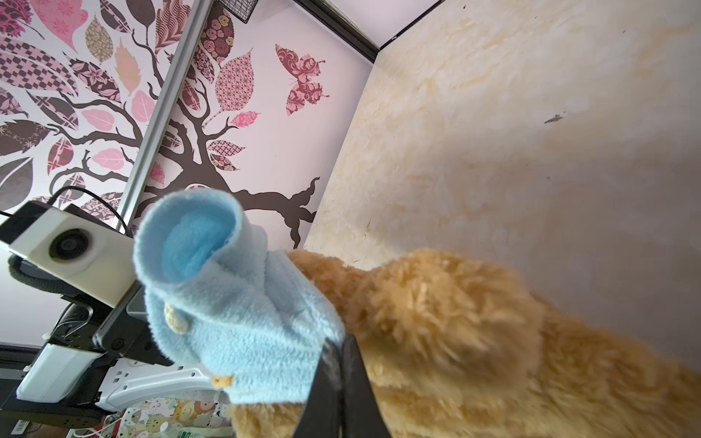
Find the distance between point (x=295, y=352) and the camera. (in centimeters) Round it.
That's 9 centimeters.
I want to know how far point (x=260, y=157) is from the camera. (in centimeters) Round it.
The camera is 71 centimeters from point (x=260, y=157).
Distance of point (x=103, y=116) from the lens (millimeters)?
Roughly 564 millimeters.
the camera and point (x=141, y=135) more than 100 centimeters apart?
no
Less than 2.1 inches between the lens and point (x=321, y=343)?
no
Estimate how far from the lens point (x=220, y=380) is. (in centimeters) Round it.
11 centimeters from the camera.
